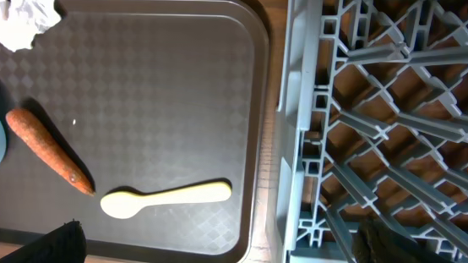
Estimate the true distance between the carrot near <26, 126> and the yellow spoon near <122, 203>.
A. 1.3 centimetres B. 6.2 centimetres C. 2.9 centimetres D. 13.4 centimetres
D

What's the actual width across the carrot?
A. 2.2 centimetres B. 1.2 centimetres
A

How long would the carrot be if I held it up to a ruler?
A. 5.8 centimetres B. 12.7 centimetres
B

